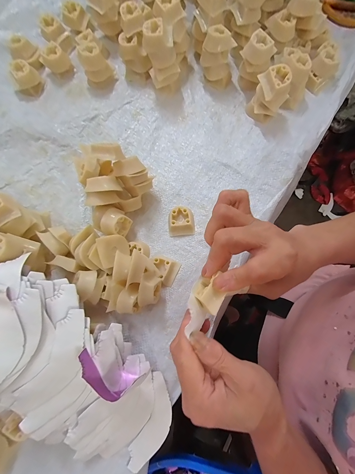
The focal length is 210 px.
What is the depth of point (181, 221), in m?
0.310
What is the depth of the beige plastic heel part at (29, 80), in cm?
35.6
